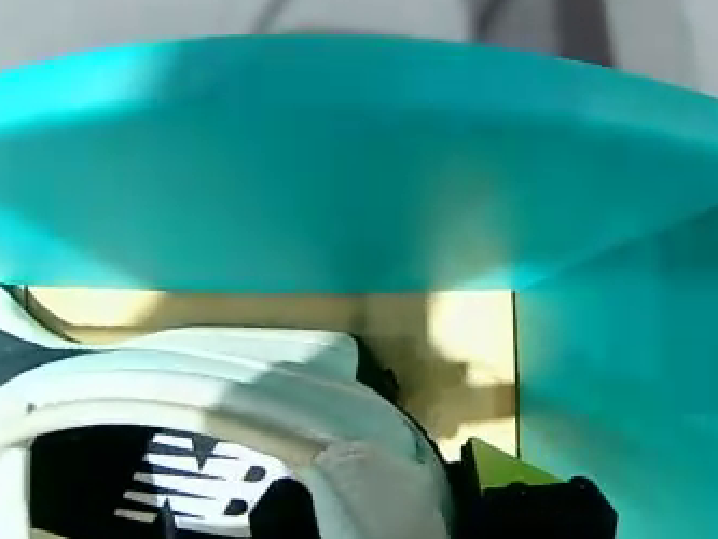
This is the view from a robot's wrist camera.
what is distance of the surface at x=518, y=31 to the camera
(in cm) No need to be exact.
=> Approx. 20 cm.
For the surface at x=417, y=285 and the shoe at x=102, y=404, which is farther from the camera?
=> The surface at x=417, y=285.
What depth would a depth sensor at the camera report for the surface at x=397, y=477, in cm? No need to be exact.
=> Approx. 8 cm.
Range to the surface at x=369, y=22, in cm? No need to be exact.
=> Approx. 19 cm.
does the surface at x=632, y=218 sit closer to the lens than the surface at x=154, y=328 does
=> Yes.
